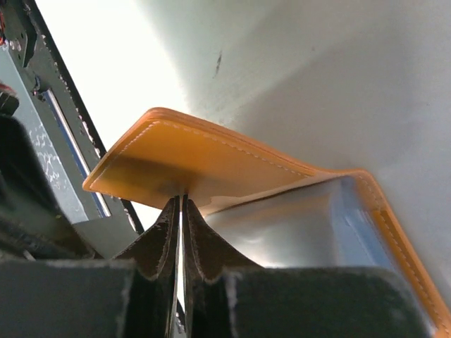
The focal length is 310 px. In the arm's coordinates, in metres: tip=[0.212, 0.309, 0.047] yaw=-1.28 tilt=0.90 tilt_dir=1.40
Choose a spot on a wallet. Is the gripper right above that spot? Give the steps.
Wallet: pixel (177, 156)
Going straight down, the gripper lands at: (180, 203)
Offset right in the image ≈ 0.019 m
Offset up in the image ≈ 0.040 m
Image right, in the arm's axes = (cos(yaw), sin(yaw)) = (cos(-1.28), sin(-1.28)) = (0.287, -0.958)
Image up, in the arm's axes = (-sin(yaw), cos(yaw)) = (0.958, 0.287)
Move = offset right * image right + offset up * image up = 0.019 * (0.287, -0.958) + 0.040 * (0.958, 0.287) = (0.044, -0.007) m
Goal = tip + move = (0.212, 0.309) + (0.044, -0.007) = (0.256, 0.302) m
Length of the move = sqrt(0.044^2 + (-0.007)^2) = 0.045 m
Lined up (within 0.02 m)? 0.045 >= 0.02, so no
